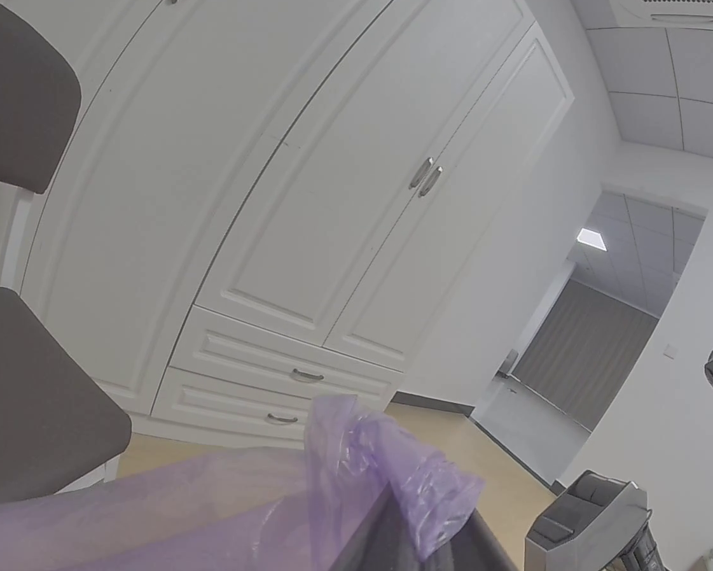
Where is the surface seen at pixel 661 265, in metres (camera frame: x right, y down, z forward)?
(4.233, -0.362, 3.413)

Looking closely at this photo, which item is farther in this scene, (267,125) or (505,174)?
(505,174)

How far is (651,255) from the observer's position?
341.7cm

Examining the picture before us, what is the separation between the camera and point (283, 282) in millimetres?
888

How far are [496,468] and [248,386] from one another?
5.765 feet

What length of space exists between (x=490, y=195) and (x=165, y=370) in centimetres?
115.7

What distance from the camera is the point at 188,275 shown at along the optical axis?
0.767 m

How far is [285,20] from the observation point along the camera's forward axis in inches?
25.05

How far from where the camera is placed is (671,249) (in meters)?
2.959

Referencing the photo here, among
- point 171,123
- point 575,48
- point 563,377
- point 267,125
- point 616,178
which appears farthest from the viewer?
point 563,377

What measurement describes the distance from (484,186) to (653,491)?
7.121 ft

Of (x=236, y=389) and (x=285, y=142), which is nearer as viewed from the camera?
(x=285, y=142)

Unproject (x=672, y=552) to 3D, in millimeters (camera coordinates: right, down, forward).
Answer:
(1871, 1656, 1029)

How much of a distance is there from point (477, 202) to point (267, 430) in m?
1.056

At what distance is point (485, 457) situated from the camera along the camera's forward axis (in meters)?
1.936

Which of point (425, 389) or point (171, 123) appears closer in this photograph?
point (171, 123)

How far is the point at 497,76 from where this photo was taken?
911mm

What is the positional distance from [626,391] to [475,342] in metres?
1.150

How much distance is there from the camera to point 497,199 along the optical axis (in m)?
1.115

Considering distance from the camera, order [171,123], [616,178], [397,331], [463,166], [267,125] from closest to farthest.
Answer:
1. [171,123]
2. [267,125]
3. [463,166]
4. [397,331]
5. [616,178]

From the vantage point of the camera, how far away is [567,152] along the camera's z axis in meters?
2.005

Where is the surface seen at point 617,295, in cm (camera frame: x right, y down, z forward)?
(500.7, 11.6, 513.4)

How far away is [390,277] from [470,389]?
190.5 cm
